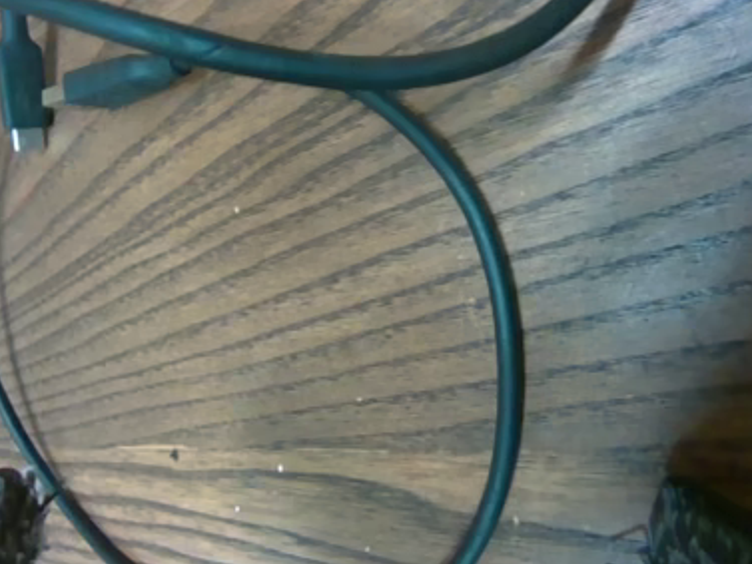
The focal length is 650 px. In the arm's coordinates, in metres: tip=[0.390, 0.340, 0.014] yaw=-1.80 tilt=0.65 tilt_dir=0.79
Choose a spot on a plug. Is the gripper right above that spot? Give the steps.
Plug: at (124, 80)
Spot straight below the gripper: (448, 441)
Gap right in the picture ≈ -0.081 m
Gap up in the picture ≈ 0.073 m
Picture right, in the arm's axes = (cos(yaw), sin(yaw)) = (cos(-1.80), sin(-1.80)) = (-0.227, -0.974)
Picture up, in the arm's axes = (-sin(yaw), cos(yaw)) = (0.974, -0.227)
Move = gap right × picture right + gap up × picture up = -0.081 × (-0.227, -0.974) + 0.073 × (0.974, -0.227) = (0.089, 0.062) m
Target = tip + move = (0.390, 0.340) + (0.089, 0.062) = (0.479, 0.402) m
Distance to move = √(0.089² + 0.062²) = 0.108 m
Lined up (within 0.02 m)? 0.108 ≥ 0.02, so no
